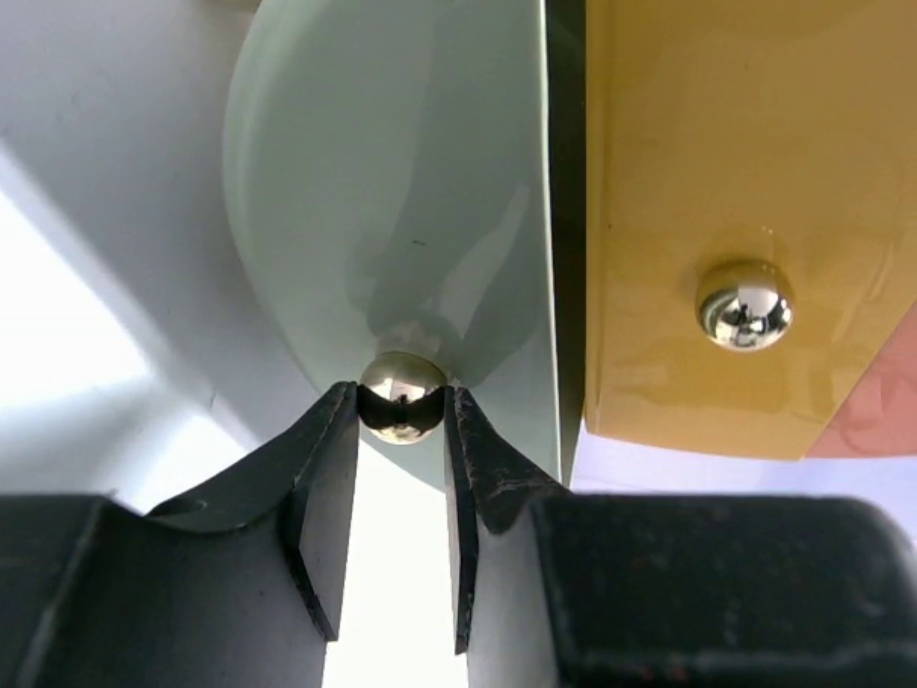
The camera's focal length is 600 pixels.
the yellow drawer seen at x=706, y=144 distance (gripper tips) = 9.0 centimeters
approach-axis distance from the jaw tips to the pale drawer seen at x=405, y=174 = 0.9 centimeters
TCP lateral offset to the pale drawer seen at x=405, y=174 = right 0.2 centimeters
